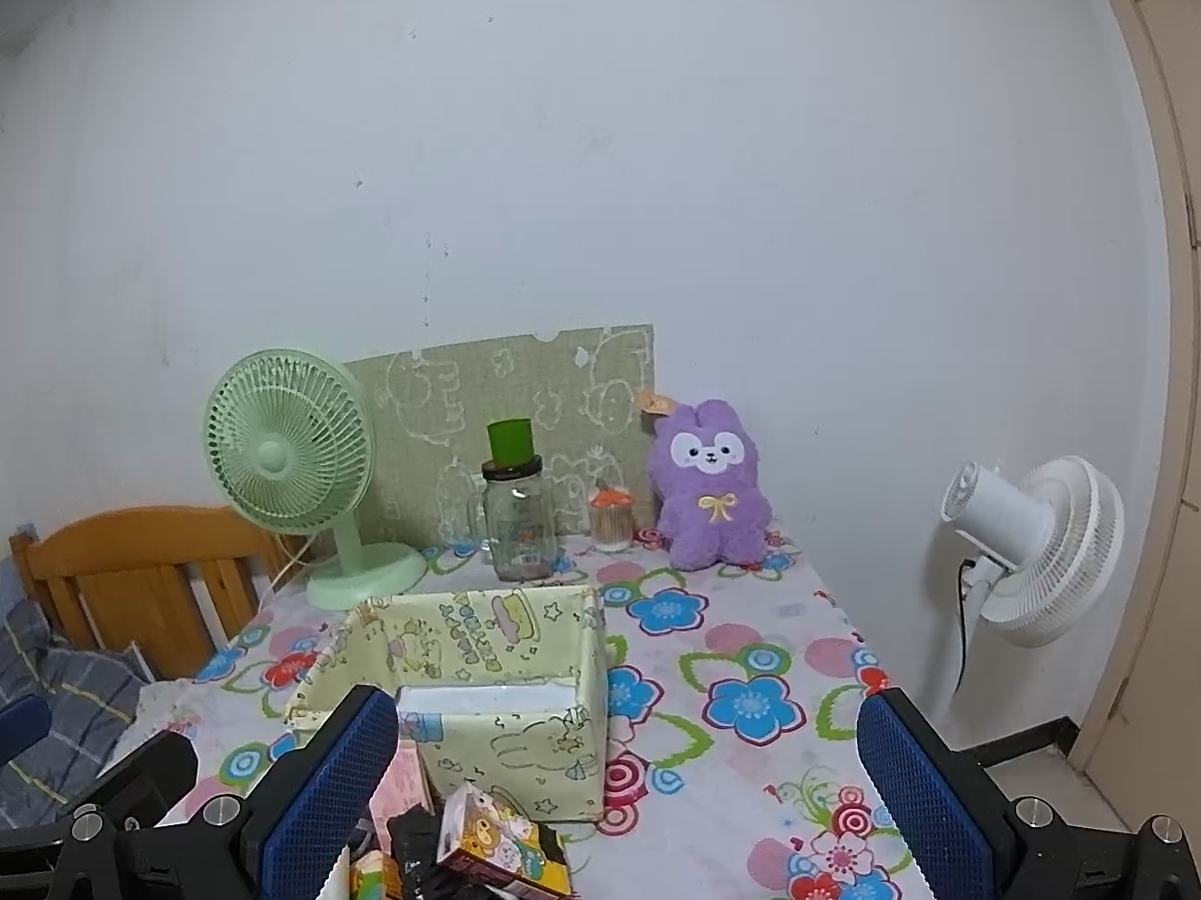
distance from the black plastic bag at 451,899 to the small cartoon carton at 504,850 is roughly 4.1 centimetres
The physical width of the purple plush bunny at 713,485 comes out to 12.8 centimetres.
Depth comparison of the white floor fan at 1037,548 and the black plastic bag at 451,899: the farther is the white floor fan.
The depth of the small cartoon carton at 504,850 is 25.3 centimetres.
